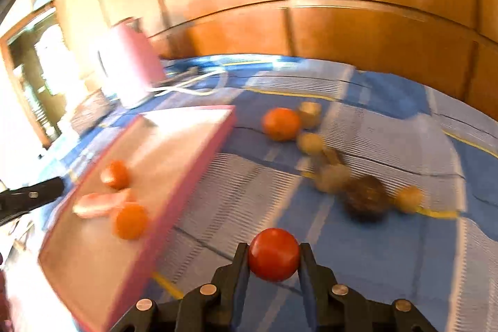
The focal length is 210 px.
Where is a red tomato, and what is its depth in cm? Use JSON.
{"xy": [274, 249], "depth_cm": 10.5}
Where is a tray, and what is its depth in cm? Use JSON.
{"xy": [99, 273], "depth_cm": 15.3}
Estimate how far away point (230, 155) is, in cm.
24.1
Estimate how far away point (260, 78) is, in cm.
36.5
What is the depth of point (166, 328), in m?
0.062
